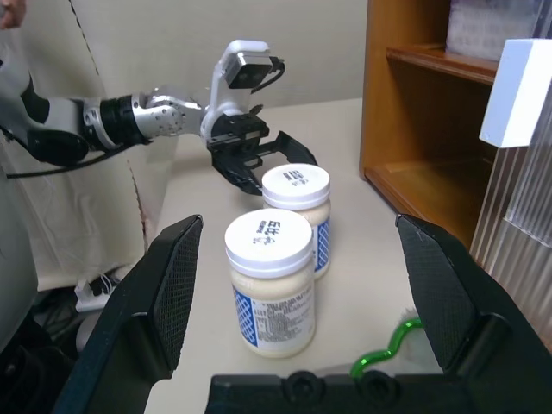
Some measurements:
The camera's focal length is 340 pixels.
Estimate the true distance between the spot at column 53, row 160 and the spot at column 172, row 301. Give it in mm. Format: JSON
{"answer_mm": 441}

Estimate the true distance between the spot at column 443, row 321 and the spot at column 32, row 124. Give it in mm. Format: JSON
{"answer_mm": 462}

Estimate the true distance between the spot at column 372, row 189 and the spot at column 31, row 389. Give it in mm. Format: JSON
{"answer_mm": 436}

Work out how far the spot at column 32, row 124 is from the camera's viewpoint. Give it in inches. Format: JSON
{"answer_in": 15.5}

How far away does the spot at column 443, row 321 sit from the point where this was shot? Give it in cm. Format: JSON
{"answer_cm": 7.7}

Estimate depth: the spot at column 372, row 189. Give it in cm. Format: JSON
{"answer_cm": 43.4}

